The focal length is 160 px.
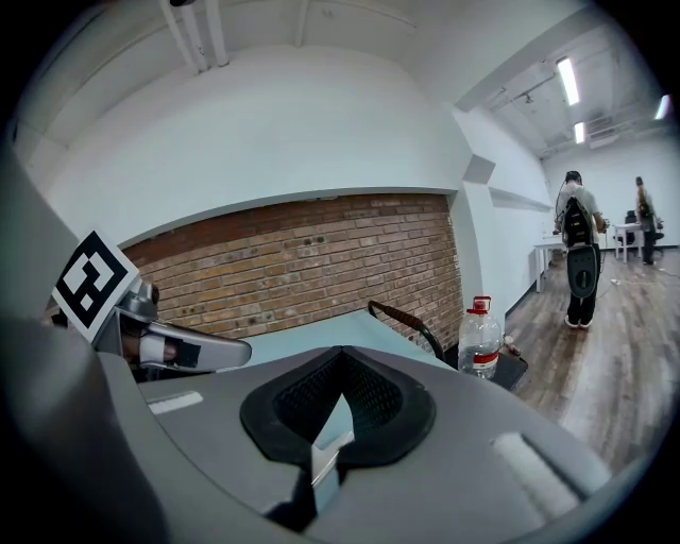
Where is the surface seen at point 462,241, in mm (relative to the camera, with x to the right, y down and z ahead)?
(932, -213, 1053)

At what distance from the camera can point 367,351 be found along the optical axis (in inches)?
3.92

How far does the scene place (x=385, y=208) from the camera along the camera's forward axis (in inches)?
37.45

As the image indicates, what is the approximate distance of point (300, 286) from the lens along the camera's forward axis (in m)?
0.819

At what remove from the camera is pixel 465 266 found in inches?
41.84

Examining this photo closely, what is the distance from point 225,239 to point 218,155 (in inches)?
17.03

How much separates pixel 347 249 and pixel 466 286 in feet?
3.308

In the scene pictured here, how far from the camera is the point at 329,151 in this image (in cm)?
71.8

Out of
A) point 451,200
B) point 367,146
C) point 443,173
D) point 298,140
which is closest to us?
point 298,140

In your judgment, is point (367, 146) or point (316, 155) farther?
point (367, 146)

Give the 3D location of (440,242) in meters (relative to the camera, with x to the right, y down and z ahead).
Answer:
(0.731, -0.197, 1.069)

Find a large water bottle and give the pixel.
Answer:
(479, 339)

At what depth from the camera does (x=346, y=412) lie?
26.9 centimetres

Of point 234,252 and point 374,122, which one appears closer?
point 234,252

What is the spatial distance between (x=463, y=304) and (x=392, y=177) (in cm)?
113.1

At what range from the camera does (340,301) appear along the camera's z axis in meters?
0.871

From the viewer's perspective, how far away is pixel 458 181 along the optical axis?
941mm

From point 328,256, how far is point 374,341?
1.626 ft
